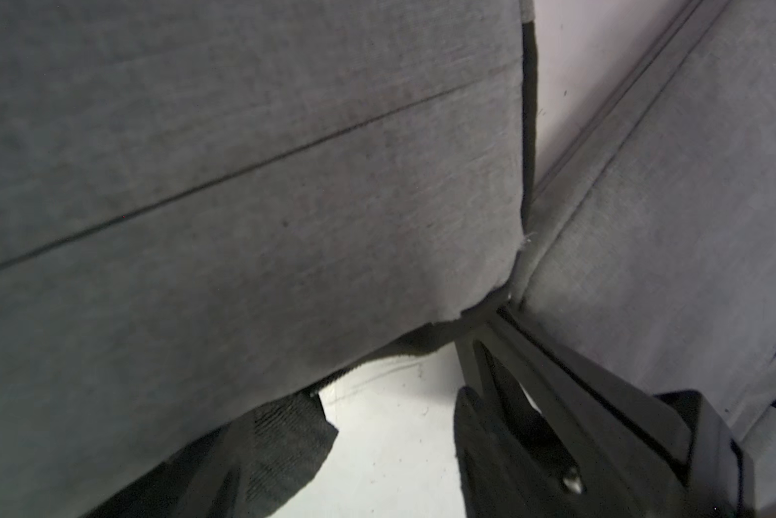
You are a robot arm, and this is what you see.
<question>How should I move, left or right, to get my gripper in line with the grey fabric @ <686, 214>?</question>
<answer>right</answer>
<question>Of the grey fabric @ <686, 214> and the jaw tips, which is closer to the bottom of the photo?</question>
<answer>the jaw tips</answer>
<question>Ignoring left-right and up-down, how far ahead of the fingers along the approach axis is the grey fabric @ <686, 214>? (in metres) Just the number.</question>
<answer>0.077</answer>
